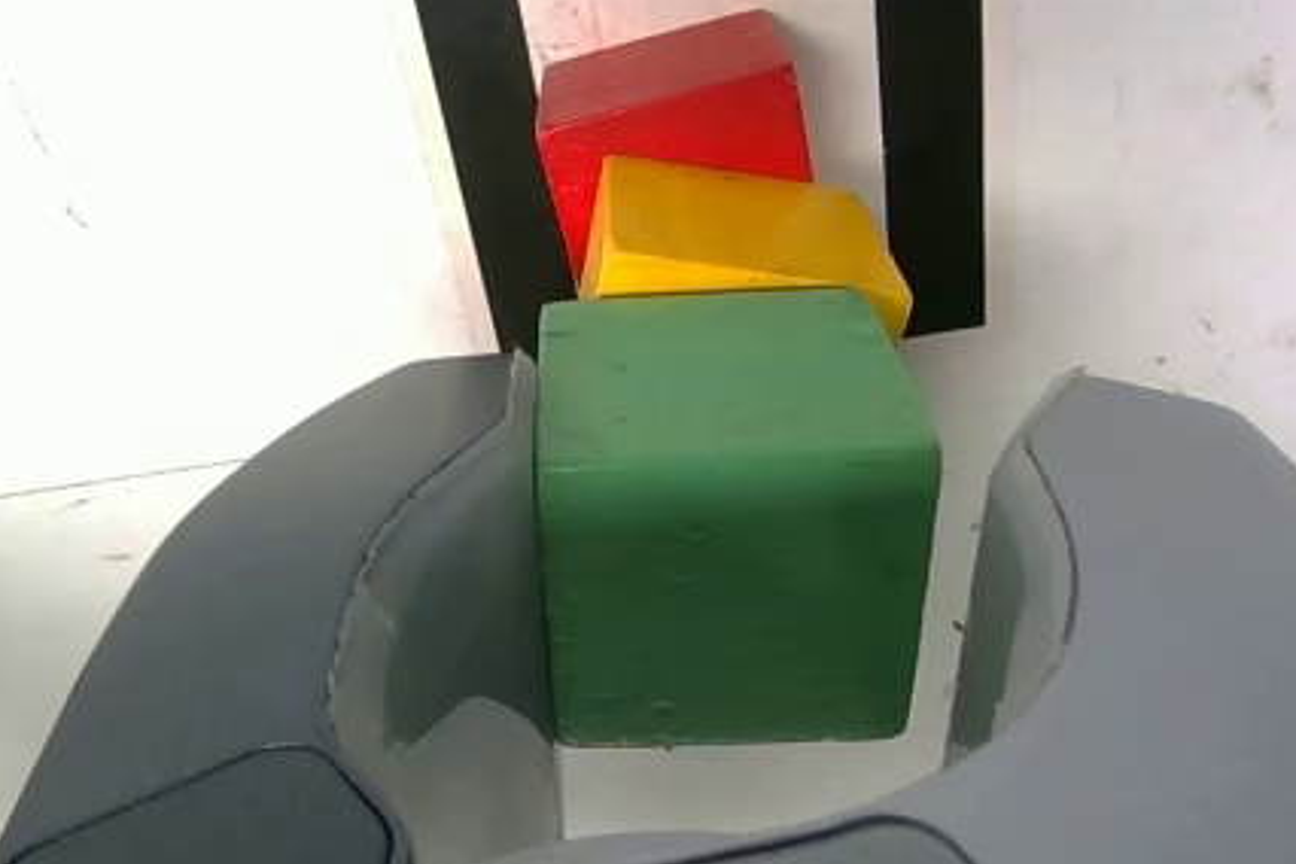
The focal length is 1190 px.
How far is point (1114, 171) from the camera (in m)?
0.221
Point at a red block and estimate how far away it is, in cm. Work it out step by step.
Position in the image: (707, 92)
Endpoints: (545, 174), (799, 101)
Span in pixels = sqrt((799 - 545)^2 + (174 - 101)^2) = 264 px
Real span ≈ 4.0 cm
Depth = focal length * real span / span in pixels = 1190 * 4.0 / 264 = 18.0 cm
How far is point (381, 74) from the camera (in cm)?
21.9
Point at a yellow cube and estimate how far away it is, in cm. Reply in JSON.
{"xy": [673, 229], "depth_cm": 15.7}
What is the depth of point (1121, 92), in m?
0.213
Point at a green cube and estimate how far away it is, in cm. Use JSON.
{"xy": [722, 482], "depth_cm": 11.5}
